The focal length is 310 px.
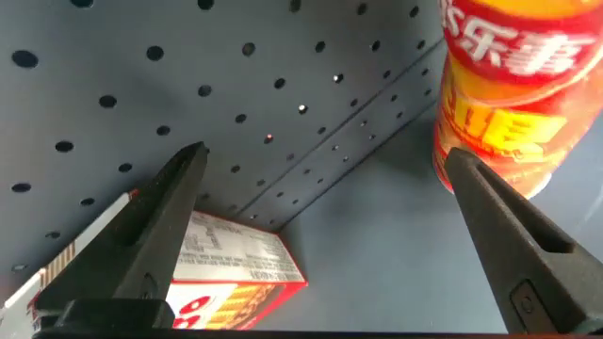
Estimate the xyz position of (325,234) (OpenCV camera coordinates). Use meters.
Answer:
(0.017, 0.046, 0.233)

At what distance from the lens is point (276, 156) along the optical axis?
0.603ft

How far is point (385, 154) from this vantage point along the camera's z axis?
0.761 ft

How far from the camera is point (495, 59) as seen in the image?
9.5 centimetres

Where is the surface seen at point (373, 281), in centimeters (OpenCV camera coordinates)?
(4.8, 7.2, 20.9)

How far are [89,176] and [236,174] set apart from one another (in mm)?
71

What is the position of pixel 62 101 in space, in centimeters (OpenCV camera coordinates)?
(-8.4, -2.6, 10.7)

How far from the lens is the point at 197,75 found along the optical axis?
125 millimetres

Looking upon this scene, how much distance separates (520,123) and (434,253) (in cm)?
11.1

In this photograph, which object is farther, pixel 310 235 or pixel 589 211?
pixel 310 235

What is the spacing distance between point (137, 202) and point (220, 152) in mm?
73

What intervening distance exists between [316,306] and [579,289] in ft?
0.567

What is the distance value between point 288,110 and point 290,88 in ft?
0.043

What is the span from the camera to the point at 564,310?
6.7 centimetres

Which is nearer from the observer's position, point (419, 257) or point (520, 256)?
point (520, 256)

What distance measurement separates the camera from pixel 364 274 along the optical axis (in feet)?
0.698

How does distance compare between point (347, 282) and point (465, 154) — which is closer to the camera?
point (465, 154)

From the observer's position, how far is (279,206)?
22.6cm

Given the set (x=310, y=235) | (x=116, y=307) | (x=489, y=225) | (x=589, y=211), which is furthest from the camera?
(x=310, y=235)

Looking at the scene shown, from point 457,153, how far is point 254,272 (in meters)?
0.118

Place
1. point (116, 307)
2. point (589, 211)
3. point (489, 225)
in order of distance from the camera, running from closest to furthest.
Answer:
point (116, 307) < point (489, 225) < point (589, 211)

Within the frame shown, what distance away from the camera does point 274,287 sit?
18.9 cm

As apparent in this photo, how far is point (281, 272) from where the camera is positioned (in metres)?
0.199
